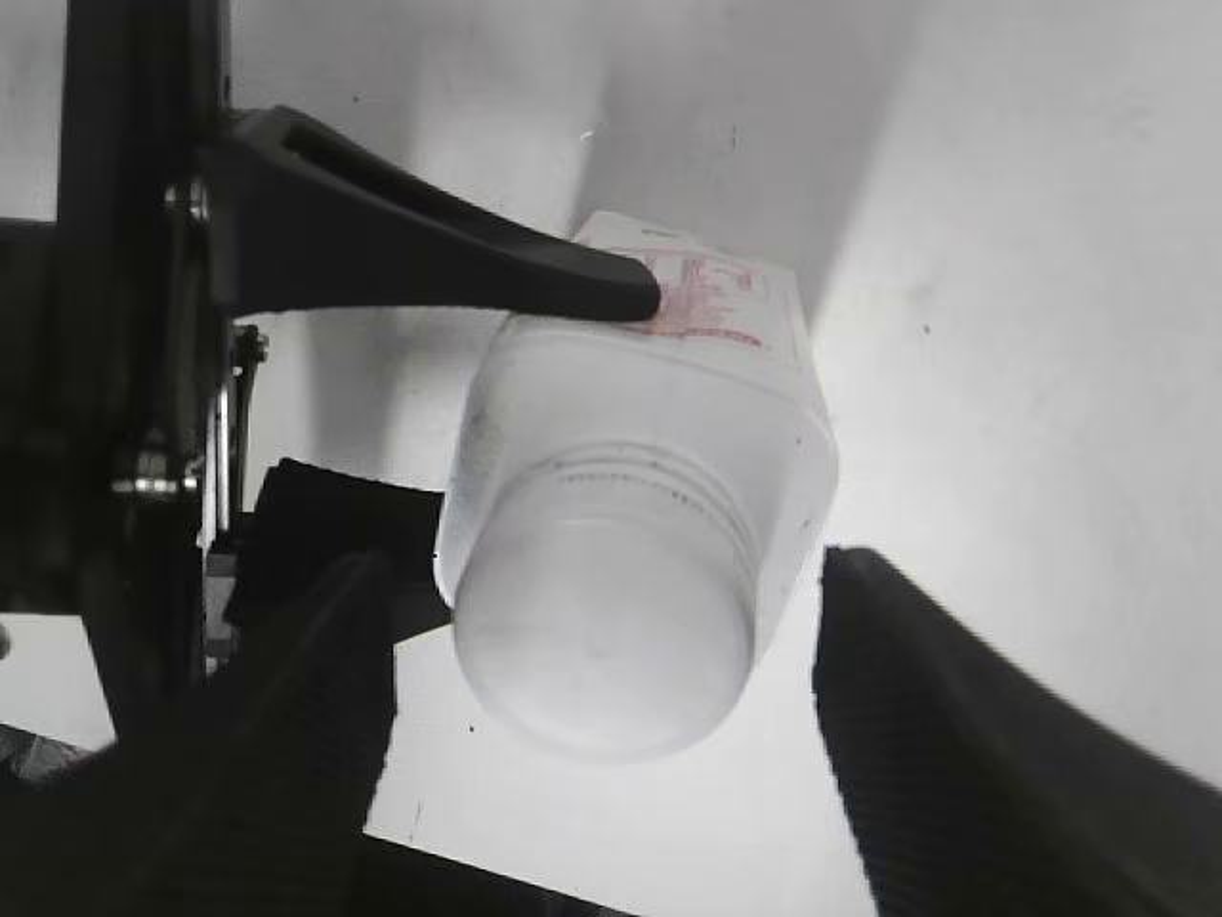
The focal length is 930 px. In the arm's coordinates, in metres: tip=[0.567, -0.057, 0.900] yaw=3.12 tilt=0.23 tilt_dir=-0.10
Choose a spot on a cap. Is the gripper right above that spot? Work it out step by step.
Cap: pixel (602, 652)
Going straight down, the gripper lands at: (606, 620)
Offset right in the image ≈ 0.001 m
Offset up in the image ≈ -0.002 m
Image right, in the arm's axes = (cos(yaw), sin(yaw)) = (cos(3.12), sin(3.12)) = (-1.000, 0.022)
Image up, in the arm's axes = (-sin(yaw), cos(yaw)) = (-0.022, -1.000)
Move = offset right * image right + offset up * image up = 0.001 * (-1.000, 0.022) + (-0.002) * (-0.022, -1.000) = (-0.001, 0.002) m
New position = tip + move = (0.567, -0.057) + (-0.001, 0.002) = (0.566, -0.055) m
Length of the move = sqrt((-0.001)^2 + 0.002^2) = 0.002 m
Lined up (within 0.02 m)? 0.002 < 0.02, so yes
